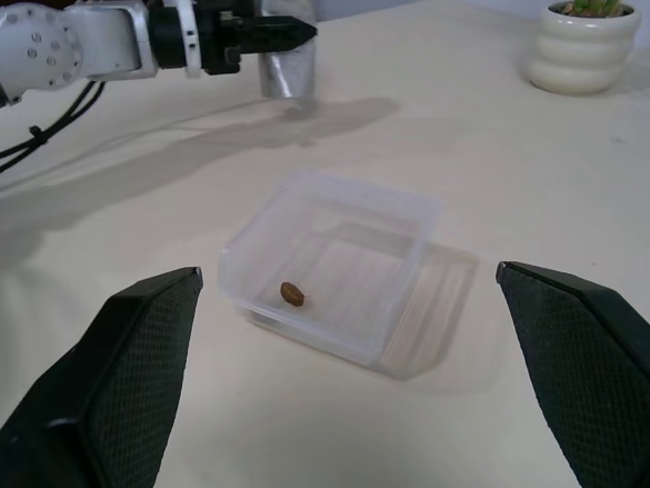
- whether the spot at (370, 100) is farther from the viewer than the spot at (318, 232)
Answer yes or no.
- yes
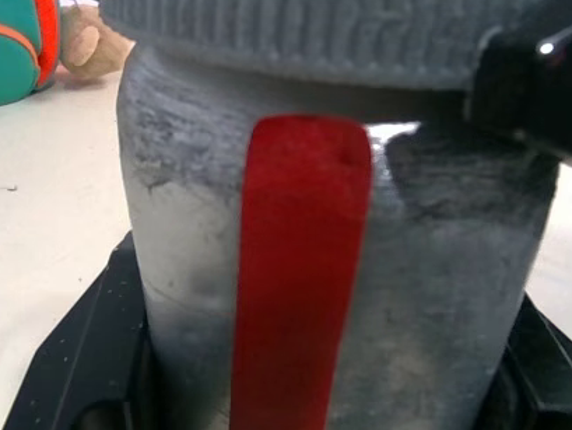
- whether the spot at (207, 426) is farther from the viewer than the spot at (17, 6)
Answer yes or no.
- no
